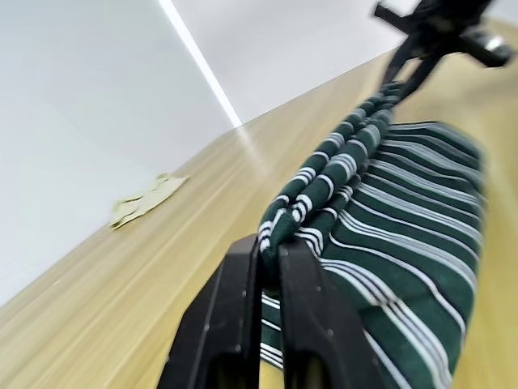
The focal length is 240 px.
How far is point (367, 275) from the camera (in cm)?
13.1
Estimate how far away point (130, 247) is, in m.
0.445
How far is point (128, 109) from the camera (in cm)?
73.8
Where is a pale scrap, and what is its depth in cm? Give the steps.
Location: (150, 199)
Endpoints: (110, 221), (180, 177)
Span in pixels = sqrt((180 - 110)**2 + (221 - 177)**2) = 83 px
True span ~ 21.9 cm
Distance = focal length * true span / span in pixels = 240 * 21.9 / 83 = 63.3 cm
